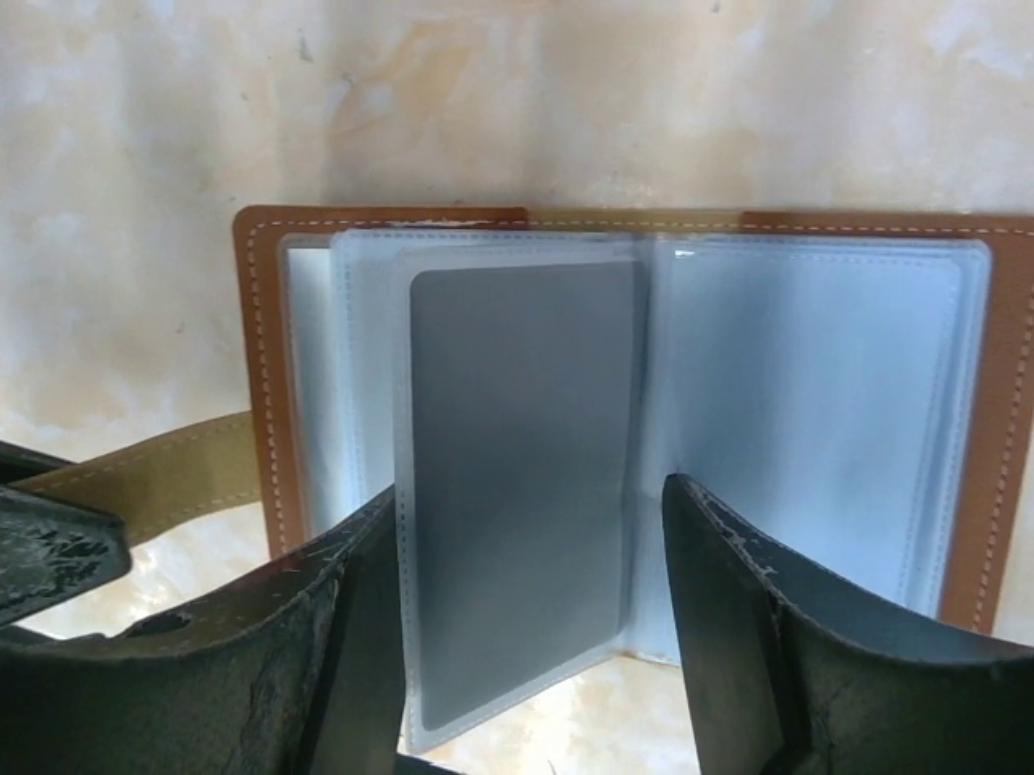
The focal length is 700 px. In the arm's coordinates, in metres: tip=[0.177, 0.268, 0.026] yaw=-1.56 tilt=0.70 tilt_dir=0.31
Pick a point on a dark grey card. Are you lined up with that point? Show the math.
Dark grey card: at (524, 331)
Going straight down, the gripper lands at: (547, 488)
Error right in the picture: about -0.001 m
Error up in the picture: about 0.035 m
Picture right, in the arm's axes = (cos(yaw), sin(yaw)) = (cos(-1.56), sin(-1.56)) = (0.011, -1.000)
Picture up, in the arm's axes = (-sin(yaw), cos(yaw)) = (1.000, 0.011)
Move = error right * picture right + error up * picture up = -0.001 * (0.011, -1.000) + 0.035 * (1.000, 0.011) = (0.035, 0.001) m
New position = tip + move = (0.177, 0.268) + (0.035, 0.001) = (0.212, 0.269) m
Length of the move = sqrt(0.035^2 + 0.001^2) = 0.035 m
Lined up (within 0.02 m)? 0.035 >= 0.02, so no
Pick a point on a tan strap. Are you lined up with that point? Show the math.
Tan strap: at (178, 477)
Going straight down, the gripper lands at: (547, 488)
Error right in the picture: about -0.078 m
Error up in the picture: about 0.001 m
Picture right, in the arm's axes = (cos(yaw), sin(yaw)) = (cos(-1.56), sin(-1.56)) = (0.011, -1.000)
Picture up, in the arm's axes = (-sin(yaw), cos(yaw)) = (1.000, 0.011)
Move = error right * picture right + error up * picture up = -0.078 * (0.011, -1.000) + 0.001 * (1.000, 0.011) = (0.000, 0.078) m
New position = tip + move = (0.177, 0.268) + (0.000, 0.078) = (0.177, 0.346) m
Length of the move = sqrt(0.000^2 + 0.078^2) = 0.078 m
Lined up (within 0.02 m)? 0.078 >= 0.02, so no
